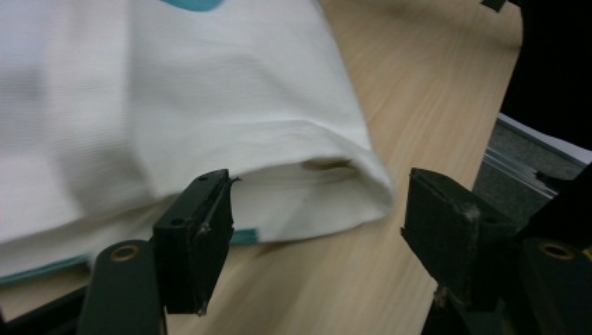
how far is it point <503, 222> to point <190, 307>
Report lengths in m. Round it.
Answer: 0.07 metres
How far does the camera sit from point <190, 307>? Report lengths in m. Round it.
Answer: 0.07 metres
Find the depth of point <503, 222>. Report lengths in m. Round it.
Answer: 0.07 metres
